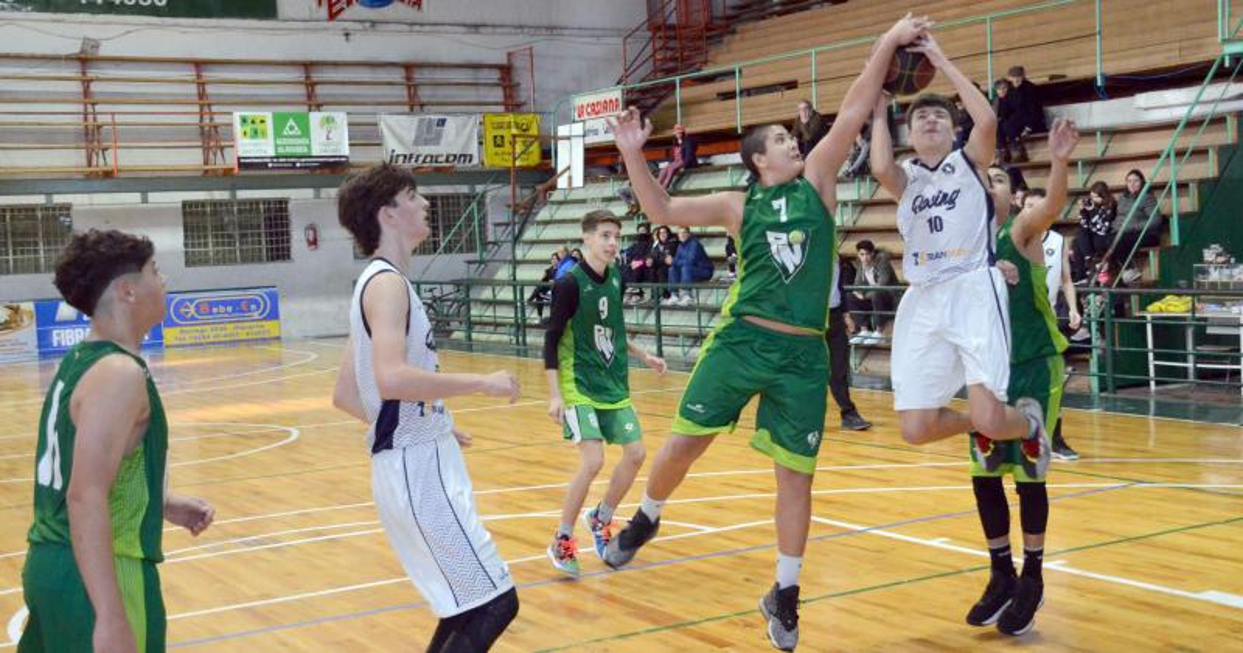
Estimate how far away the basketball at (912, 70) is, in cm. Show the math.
Edges: (887, 72), (935, 72)
True span ≈ 17.9 cm
Span in pixels = 935 - 887 = 48 px
Focal length ≈ 1360 px
Depth = focal length × true span / span in pixels = 1360 × 17.9 / 48 = 507.2 cm
